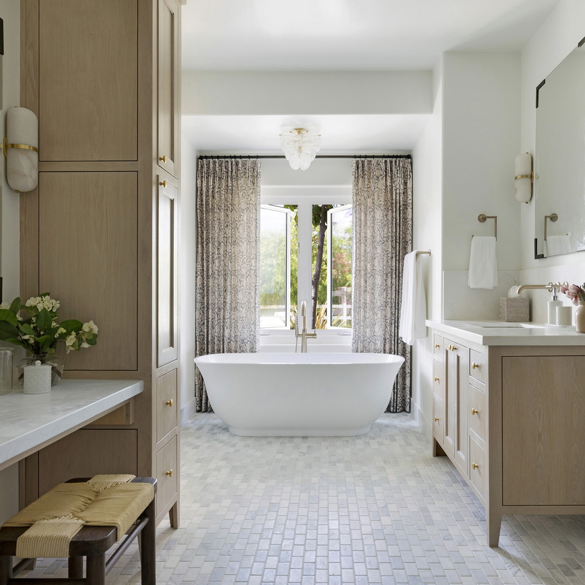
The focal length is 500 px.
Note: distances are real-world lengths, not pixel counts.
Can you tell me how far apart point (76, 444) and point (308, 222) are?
10.9 feet

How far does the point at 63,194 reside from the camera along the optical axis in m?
2.06

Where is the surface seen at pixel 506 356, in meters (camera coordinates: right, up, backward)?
(0.94, -0.28, -2.21)

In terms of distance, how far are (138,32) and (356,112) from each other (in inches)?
81.8

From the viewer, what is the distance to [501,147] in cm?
345

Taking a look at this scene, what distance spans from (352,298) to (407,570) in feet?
9.52

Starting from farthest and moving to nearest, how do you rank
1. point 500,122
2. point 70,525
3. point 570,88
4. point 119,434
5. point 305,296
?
1. point 305,296
2. point 500,122
3. point 570,88
4. point 119,434
5. point 70,525

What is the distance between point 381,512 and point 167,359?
4.38ft

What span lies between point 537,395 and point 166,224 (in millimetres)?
1816

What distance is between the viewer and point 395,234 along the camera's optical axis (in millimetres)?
4641

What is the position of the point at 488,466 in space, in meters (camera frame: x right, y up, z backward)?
(0.86, -0.77, -2.20)

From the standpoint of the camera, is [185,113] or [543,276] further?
[185,113]

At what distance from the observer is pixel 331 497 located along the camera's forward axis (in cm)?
274

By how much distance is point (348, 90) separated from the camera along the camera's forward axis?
379 cm

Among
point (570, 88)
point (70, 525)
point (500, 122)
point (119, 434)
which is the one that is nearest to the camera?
point (70, 525)

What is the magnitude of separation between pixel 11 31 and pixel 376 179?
3.27 meters

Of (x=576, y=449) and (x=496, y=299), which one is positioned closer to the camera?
(x=576, y=449)

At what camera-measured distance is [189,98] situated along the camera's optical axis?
3820mm

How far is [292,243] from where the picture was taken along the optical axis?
497 cm

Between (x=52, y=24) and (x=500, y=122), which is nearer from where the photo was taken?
(x=52, y=24)

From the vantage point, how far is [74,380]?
6.75 feet

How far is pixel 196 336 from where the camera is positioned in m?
4.67

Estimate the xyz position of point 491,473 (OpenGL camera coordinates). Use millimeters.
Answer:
(872, -796, -2197)
